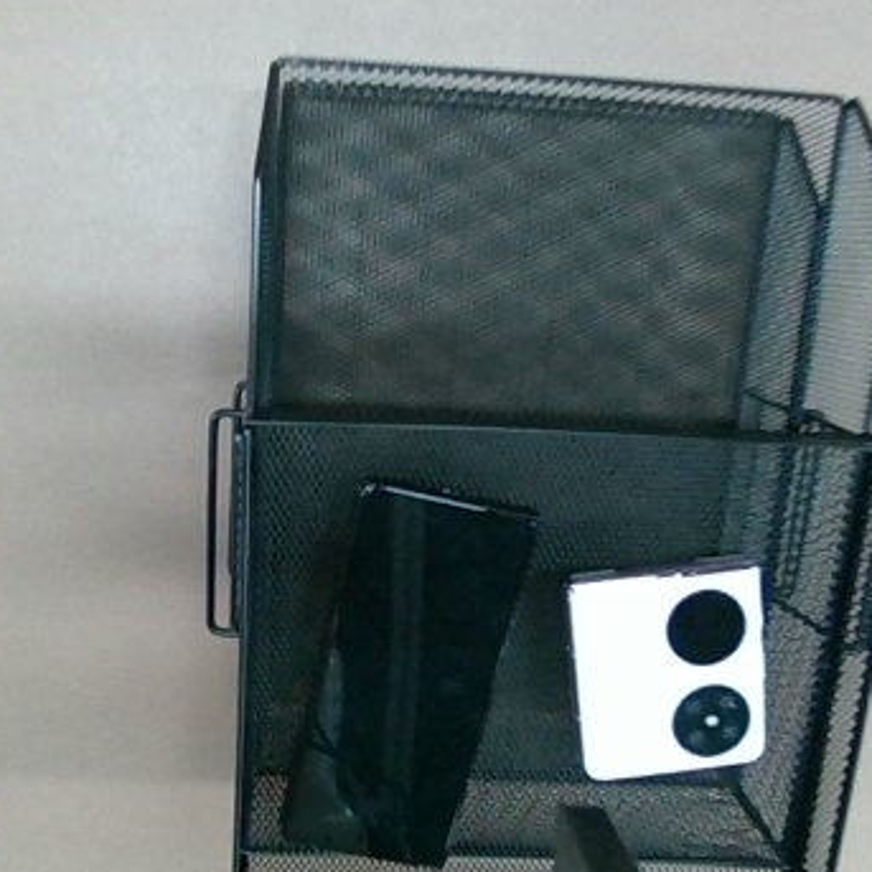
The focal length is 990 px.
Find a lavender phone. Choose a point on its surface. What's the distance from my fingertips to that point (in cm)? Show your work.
Where the fingertips would meet: pixel (274, 824), depth ≈ 16.4 cm
Lavender phone: pixel (669, 664), depth ≈ 38.7 cm
Ahead = object depth − fingertip depth = 38.7 − 16.4 = 22.3 cm
Right of the fingertips ≈ 14.1 cm
Down from the fingertips ≈ 1.8 cm
Distance = √(ahead² + right² + down²) = √(22.3² + 14.1² + 1.8²) = 26.4 cm
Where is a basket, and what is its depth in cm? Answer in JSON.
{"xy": [537, 235], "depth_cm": 48.5}
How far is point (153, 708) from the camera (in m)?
0.54
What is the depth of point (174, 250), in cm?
48.2
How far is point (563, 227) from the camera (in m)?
0.48
